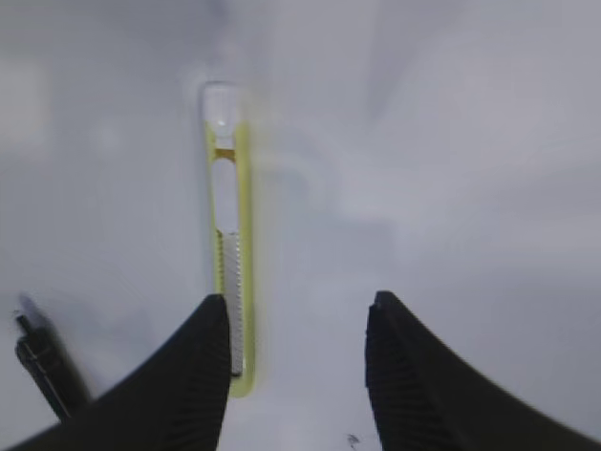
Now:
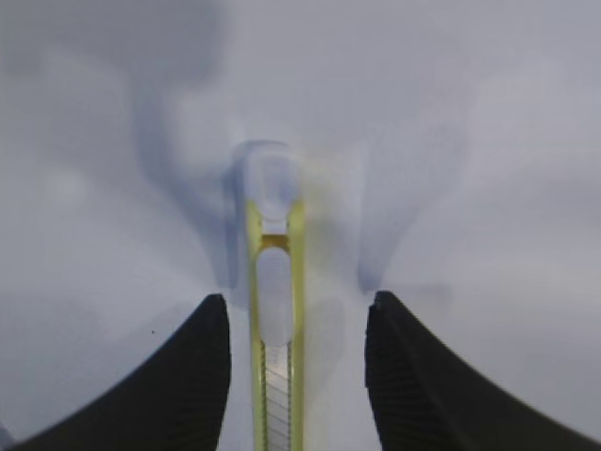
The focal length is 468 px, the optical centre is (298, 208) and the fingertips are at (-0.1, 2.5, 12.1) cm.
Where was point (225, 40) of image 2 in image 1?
out of view
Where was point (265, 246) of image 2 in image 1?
[217, 157]
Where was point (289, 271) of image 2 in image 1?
[235, 177]
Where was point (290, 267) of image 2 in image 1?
[235, 173]
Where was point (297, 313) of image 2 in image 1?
[244, 213]
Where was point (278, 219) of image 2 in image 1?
[227, 136]
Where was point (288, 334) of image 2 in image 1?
[236, 226]
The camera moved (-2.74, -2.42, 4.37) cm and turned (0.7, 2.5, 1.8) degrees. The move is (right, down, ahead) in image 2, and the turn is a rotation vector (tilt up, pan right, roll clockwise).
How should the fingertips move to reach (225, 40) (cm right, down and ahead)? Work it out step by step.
Match in image 1: out of view, so can't triangulate
Depth ~ 11.6 cm
Right of the camera = (x - centre x) * depth / focal length = (225 - 298) * 11.6 / 468 = -1.8 cm
Down from the camera = (y - centre y) * depth / focal length = (40 - 208) * 11.6 / 468 = -4.2 cm
From the fingertips = (right, down, depth) - fingertips = (-1.8, -4.2, 11.6) - (-0.1, 2.5, 12.1) = (-1.7, -6.7, -0.5) cm
Between the fingers? no
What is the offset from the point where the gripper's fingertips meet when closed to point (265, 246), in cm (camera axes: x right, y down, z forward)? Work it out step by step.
Match in image 1: (217, 157)
Lens distortion: small
Without the rotation = (217, 157) rotated by (-0.7, -2.5, -1.8) degrees = (194, 165)
Parallax in y = 165 - 246 = -81 px
Pixels from centre = 165 - 208 = -43 px
Depth = (focal length * move down - pixels from centre * move ahead) / parallax = (468 * (-2.42) - (-43) * 4.37) / (-81) = (-1132.56 - (-187.91)) / (-81) = -944.65 / (-81) = 11.7 cm
Right of the camera = (x - centre x) * depth / focal length = (265 - 298) * 11.7 / 468 = -0.8 cm
Down from the camera = (y - centre y) * depth / focal length = (246 - 208) * 11.7 / 468 = 0.9 cm
From the fingertips = (right, down, depth) - fingertips = (-0.8, 0.9, 11.7) - (-0.1, 2.5, 12.1) = (-0.7, -1.6, -0.4) cm
Between the fingers? maybe
